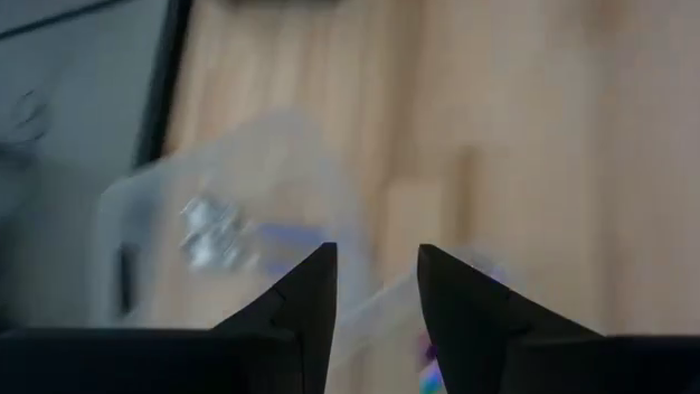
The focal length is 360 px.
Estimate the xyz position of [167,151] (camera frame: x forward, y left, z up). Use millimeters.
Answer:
(365, 185, 46)

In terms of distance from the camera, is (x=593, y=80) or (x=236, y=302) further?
(x=236, y=302)

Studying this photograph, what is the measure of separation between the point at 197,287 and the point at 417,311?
0.641 ft

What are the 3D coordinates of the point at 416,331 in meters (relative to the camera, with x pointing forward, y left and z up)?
(0.237, -0.044, -0.089)

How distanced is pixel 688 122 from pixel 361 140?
19.8cm

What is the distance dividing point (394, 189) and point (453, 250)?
60 millimetres

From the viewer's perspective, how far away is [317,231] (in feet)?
0.914

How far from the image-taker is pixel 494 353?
0.206 ft

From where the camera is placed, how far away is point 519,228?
226 mm

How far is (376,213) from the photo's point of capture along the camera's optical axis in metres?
0.265

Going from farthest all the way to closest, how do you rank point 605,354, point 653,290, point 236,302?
point 236,302 > point 653,290 > point 605,354

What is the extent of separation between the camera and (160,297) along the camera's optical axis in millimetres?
329

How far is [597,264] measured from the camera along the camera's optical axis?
207mm

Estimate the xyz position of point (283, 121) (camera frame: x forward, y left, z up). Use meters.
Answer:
(0.314, 0.057, 0.065)

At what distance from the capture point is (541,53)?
0.242 metres

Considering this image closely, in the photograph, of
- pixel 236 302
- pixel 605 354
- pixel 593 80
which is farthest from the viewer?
pixel 236 302

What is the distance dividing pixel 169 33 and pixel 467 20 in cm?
30.9

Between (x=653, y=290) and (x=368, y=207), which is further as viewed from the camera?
(x=368, y=207)

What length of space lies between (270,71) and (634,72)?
0.272 m

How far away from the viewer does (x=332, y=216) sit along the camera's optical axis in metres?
0.277

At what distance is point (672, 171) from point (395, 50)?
0.642ft

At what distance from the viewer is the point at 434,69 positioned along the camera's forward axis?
26.9 centimetres

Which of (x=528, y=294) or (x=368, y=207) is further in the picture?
(x=368, y=207)
